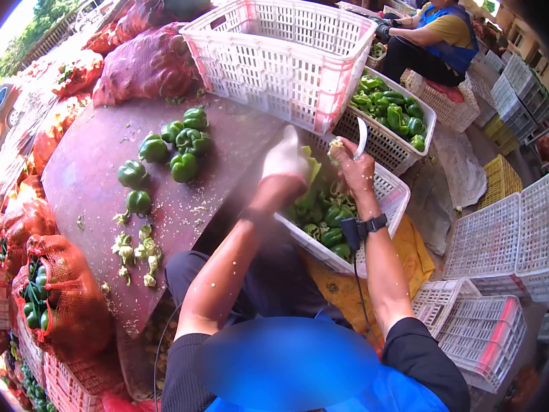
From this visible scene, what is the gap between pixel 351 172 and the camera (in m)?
0.410

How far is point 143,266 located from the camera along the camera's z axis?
0.520m

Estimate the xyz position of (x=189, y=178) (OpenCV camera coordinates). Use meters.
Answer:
(-0.237, -0.078, 0.552)

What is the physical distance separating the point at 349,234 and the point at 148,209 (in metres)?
0.550

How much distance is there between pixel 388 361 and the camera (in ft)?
0.790

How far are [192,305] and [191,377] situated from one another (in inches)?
4.43

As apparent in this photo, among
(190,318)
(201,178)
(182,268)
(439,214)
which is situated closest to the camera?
(190,318)

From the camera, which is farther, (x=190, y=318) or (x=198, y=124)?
(x=198, y=124)

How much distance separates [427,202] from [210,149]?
1.008 m

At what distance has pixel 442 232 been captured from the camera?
0.807 m

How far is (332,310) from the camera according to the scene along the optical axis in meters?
0.422

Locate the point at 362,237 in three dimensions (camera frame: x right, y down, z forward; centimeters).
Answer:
(17.5, 6.1, 39.3)

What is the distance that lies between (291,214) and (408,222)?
56.7 centimetres

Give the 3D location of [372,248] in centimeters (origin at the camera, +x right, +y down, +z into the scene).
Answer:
(19.8, 8.5, 38.8)

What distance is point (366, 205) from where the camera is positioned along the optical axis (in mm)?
396

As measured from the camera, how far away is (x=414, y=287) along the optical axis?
2.396ft

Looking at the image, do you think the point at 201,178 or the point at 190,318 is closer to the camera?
the point at 190,318

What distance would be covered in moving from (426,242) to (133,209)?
1.192m

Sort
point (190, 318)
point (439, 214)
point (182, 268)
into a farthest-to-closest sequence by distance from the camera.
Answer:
point (439, 214), point (182, 268), point (190, 318)

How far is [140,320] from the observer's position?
1.565ft

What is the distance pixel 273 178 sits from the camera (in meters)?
0.351

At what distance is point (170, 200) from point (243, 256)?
0.371 m

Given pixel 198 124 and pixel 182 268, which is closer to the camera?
pixel 182 268
